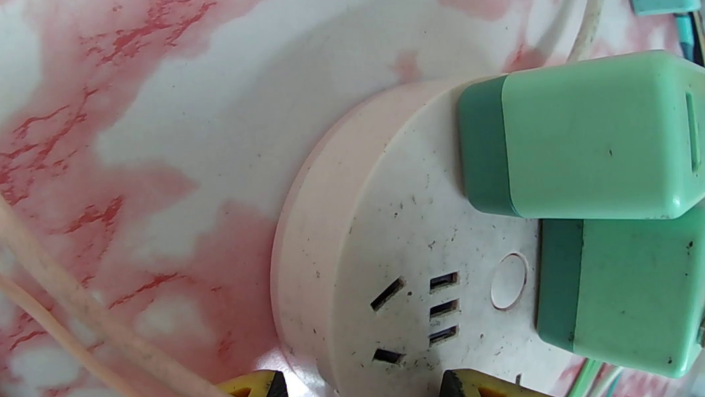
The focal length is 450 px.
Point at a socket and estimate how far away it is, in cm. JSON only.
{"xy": [396, 285], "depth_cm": 8.3}
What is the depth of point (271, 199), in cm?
9.9
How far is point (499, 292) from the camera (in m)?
0.098
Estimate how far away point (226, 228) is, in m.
0.094
